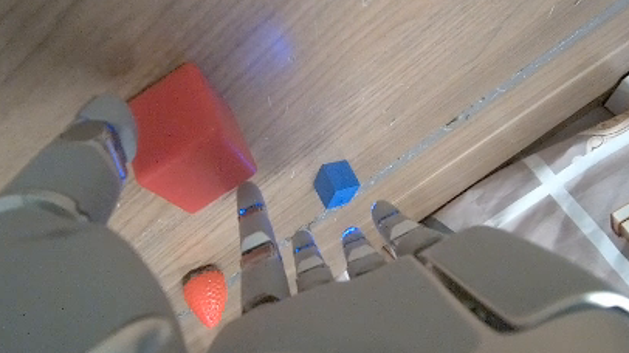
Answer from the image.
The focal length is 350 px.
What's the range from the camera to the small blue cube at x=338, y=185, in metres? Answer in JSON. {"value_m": 0.274}
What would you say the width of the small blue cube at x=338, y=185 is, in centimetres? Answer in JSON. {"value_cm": 3.4}
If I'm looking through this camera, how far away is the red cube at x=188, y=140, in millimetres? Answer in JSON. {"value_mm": 140}
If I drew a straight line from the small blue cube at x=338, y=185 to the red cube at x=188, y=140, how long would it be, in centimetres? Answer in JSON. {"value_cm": 15.2}
